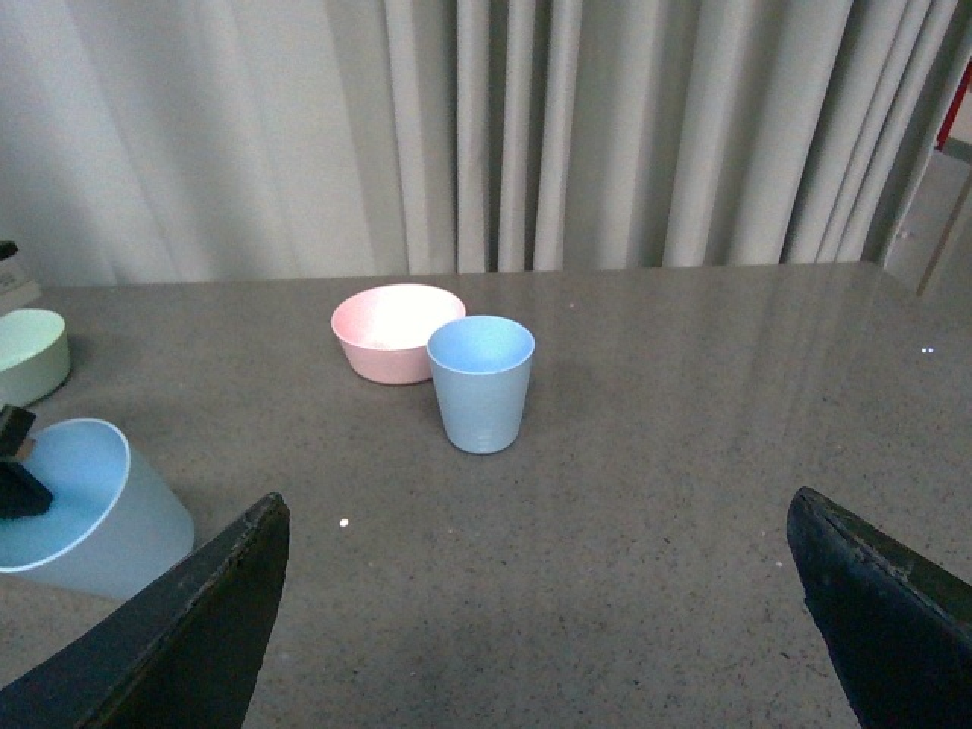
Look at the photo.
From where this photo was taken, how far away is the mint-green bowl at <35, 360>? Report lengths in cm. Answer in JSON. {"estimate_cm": 50.4}
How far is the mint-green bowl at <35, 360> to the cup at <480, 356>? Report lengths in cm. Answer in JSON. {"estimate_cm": 37.7}
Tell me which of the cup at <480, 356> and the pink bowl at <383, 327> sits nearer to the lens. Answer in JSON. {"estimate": "cup"}
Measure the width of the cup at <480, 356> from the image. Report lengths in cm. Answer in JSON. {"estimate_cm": 6.4}
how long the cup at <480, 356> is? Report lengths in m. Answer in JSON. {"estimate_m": 0.103}
